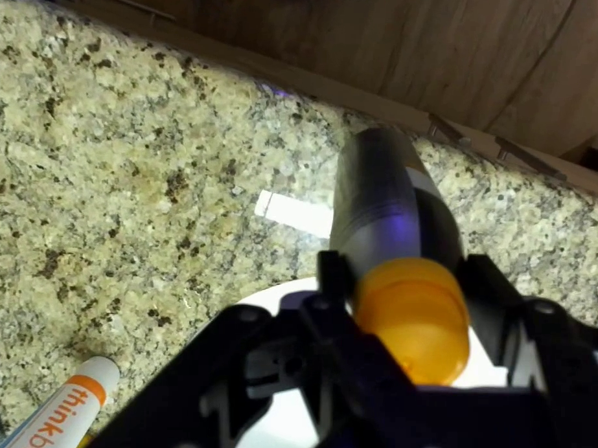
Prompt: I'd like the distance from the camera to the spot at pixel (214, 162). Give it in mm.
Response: 355 mm.

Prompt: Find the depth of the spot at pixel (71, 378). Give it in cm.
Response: 40.2 cm.

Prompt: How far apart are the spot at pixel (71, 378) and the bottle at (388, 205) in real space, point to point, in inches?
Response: 13.6 in.

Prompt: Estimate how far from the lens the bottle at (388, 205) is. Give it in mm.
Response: 174 mm.

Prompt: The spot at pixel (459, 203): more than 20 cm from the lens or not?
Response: Yes.

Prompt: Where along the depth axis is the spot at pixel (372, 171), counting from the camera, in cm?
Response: 19.7 cm.

